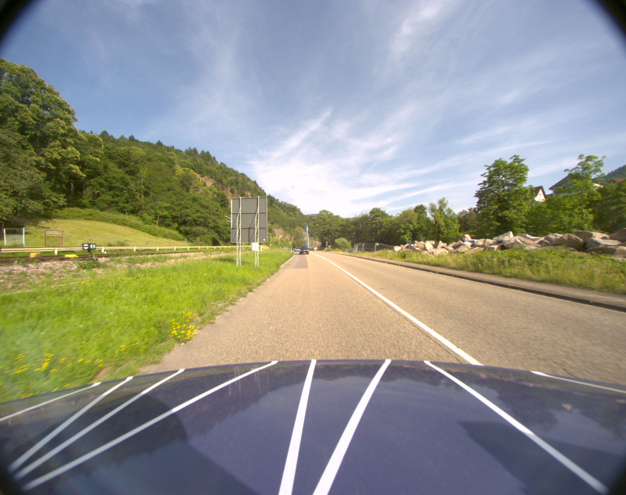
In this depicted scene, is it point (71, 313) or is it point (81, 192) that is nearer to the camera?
point (71, 313)

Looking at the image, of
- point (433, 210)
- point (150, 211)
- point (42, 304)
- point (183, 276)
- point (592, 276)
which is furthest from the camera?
point (150, 211)

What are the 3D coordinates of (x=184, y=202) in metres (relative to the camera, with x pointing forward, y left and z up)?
(57.73, 34.03, 12.47)

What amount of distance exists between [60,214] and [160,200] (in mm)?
20807

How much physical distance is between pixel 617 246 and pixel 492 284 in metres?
6.22

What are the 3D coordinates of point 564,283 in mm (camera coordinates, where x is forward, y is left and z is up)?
(6872, -7812, -1038)

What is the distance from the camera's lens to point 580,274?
23.2 ft

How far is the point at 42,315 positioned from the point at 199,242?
49984 millimetres

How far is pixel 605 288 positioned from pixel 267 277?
39.1 ft

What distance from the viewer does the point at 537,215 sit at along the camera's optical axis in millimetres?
26880

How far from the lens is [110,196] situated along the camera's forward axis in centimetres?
5168

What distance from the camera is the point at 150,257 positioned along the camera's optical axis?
15.4m

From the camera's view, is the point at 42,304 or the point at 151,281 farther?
the point at 151,281

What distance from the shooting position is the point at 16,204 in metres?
28.2

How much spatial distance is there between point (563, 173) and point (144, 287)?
129 ft

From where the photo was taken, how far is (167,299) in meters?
6.00

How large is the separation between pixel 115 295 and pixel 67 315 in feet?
5.62

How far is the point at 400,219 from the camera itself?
155ft

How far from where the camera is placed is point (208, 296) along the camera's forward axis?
6825 millimetres

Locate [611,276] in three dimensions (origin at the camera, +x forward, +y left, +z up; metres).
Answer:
(6.69, -9.05, -0.79)

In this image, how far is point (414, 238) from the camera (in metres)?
48.0

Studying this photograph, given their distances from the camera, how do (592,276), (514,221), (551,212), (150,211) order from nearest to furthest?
1. (592,276)
2. (551,212)
3. (514,221)
4. (150,211)
